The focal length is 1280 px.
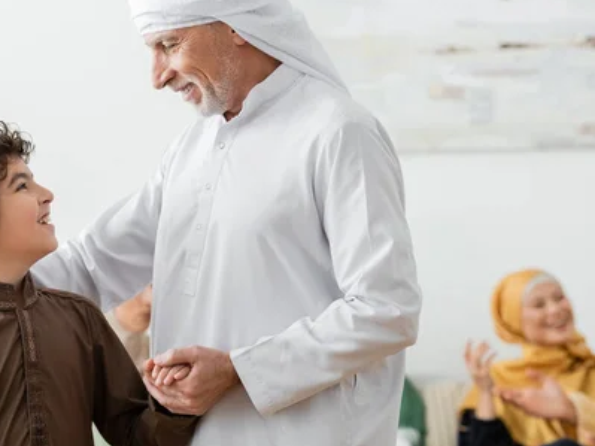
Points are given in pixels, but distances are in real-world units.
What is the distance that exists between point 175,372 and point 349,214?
364mm

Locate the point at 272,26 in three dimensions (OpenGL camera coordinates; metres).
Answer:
(-0.04, 0.33, -2.13)

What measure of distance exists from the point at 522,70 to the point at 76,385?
2.45m

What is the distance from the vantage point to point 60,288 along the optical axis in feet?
7.56

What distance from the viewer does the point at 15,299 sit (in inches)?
81.0

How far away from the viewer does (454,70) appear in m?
4.18

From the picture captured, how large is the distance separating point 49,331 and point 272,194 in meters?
0.42

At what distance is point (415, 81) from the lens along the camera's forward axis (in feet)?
13.8

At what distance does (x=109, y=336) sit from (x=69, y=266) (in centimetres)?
22

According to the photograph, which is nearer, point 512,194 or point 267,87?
point 267,87

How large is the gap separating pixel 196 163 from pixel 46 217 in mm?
272

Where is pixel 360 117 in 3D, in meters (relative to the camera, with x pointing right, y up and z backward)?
(0.10, 0.17, -2.05)

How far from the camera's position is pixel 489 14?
4151 mm

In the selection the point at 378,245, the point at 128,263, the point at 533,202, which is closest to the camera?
the point at 378,245

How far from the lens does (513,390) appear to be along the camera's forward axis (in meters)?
3.65

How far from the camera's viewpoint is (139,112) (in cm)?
449

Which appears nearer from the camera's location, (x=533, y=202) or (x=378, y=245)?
(x=378, y=245)

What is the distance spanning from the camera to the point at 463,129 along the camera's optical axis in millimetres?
4182

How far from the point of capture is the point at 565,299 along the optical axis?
3.84m

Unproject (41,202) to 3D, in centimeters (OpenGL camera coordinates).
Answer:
(-43, 3, -212)

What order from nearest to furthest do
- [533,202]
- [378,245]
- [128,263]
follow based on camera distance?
[378,245] < [128,263] < [533,202]

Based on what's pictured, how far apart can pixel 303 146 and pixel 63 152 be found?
8.57 ft

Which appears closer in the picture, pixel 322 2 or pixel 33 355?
pixel 33 355
